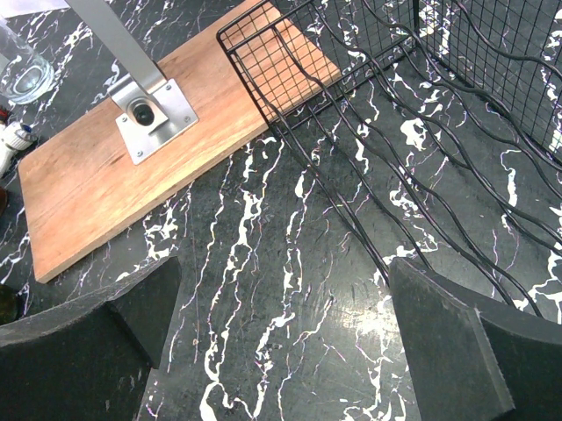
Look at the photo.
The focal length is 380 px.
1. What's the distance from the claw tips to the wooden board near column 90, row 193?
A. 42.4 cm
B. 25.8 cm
A. 42.4 cm
